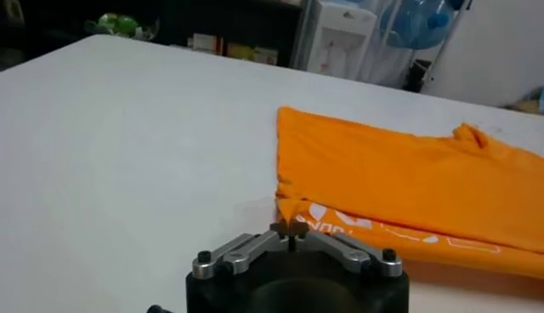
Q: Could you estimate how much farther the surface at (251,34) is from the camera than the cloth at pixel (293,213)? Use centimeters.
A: about 146.0 cm
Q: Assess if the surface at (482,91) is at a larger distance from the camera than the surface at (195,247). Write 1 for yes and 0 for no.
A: 1
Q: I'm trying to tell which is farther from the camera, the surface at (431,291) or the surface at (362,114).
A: the surface at (362,114)
